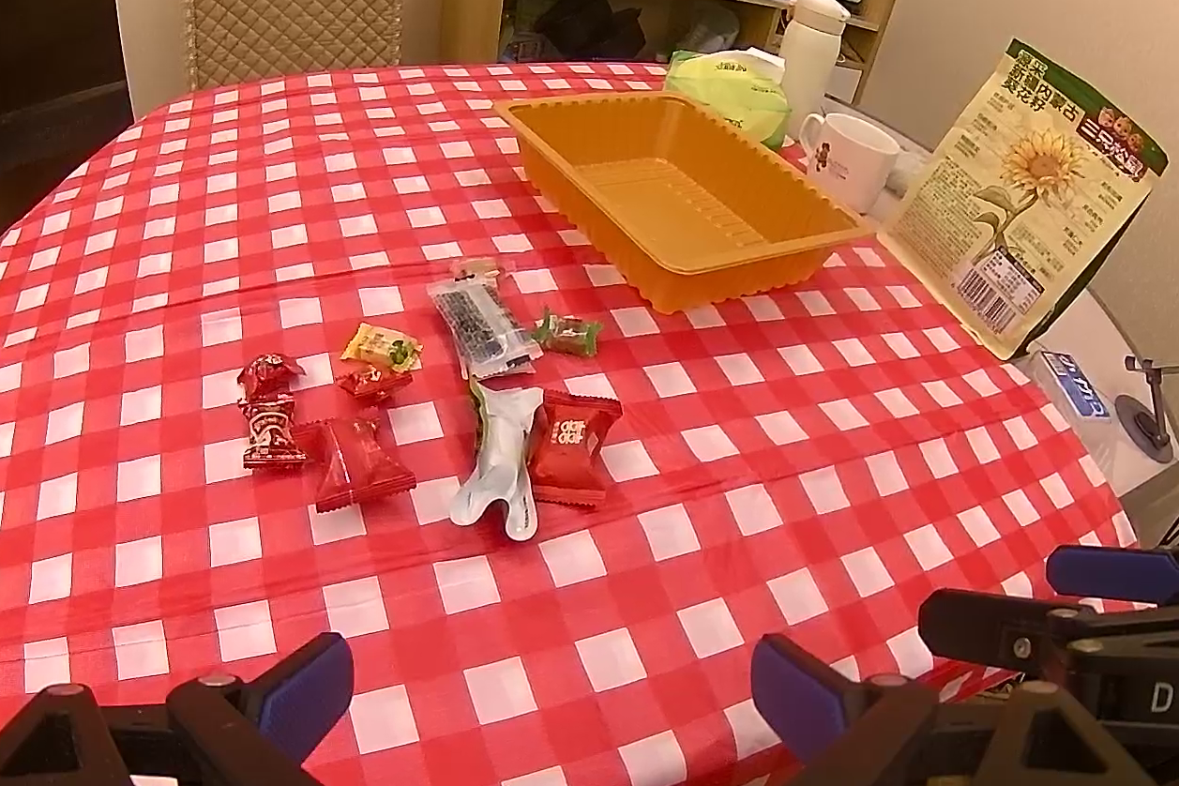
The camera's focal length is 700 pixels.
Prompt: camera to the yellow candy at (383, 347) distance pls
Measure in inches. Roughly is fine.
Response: Maybe 16 in.

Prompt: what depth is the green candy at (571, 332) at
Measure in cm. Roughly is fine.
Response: Maybe 45 cm.

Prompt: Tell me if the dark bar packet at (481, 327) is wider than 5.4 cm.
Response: No

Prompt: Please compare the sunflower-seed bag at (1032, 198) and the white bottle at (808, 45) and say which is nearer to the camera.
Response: That's the sunflower-seed bag.

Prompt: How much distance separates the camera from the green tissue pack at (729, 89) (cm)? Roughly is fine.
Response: The camera is 62 cm from the green tissue pack at (729, 89).

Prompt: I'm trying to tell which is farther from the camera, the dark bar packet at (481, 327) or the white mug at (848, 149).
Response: The white mug is deeper.

